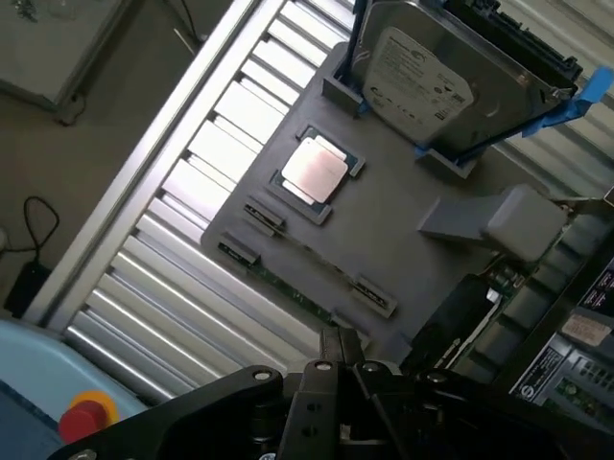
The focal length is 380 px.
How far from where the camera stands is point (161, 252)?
0.33 m

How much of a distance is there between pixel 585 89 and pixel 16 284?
4.900 feet

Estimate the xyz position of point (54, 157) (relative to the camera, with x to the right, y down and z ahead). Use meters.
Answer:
(-0.788, -0.241, 1.169)

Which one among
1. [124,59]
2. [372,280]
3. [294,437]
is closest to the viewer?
[294,437]

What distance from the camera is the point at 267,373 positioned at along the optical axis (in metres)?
0.11

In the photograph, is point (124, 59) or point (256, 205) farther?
point (124, 59)

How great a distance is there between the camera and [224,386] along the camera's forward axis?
3.86 inches

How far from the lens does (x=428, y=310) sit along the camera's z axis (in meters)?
0.31

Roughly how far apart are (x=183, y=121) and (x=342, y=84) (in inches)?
5.42

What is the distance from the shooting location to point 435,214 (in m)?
0.30

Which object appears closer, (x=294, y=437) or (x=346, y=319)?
(x=294, y=437)

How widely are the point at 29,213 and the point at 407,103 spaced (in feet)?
4.36

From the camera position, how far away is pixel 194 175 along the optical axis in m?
0.32

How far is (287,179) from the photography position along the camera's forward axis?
297 millimetres

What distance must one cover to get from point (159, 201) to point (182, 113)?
7.8cm

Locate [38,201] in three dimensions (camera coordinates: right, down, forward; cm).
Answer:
(-84.4, -10.3, 117.9)

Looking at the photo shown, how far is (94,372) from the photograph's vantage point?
0.29m

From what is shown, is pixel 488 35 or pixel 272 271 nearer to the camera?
pixel 488 35

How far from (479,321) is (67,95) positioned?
121.5 centimetres

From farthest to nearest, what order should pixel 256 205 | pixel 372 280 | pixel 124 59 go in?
1. pixel 124 59
2. pixel 372 280
3. pixel 256 205

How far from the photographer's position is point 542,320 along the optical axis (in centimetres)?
30.3

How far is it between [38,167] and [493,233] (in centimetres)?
137.7

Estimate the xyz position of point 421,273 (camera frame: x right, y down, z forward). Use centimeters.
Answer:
(9.6, 3.2, 31.3)
